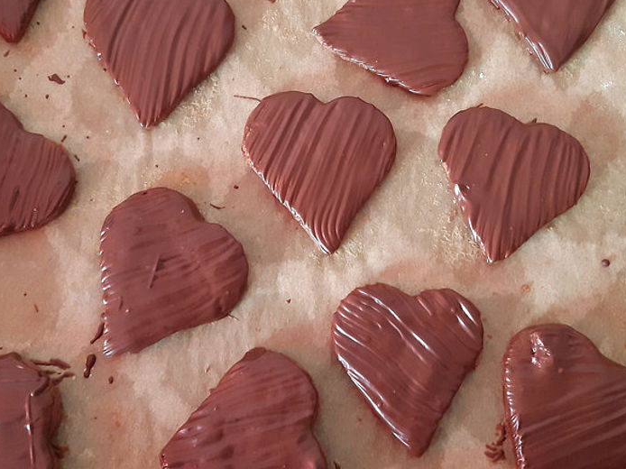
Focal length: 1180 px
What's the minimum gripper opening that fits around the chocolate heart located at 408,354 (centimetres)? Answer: around 5.4cm
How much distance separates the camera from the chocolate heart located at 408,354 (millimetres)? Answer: around 377mm
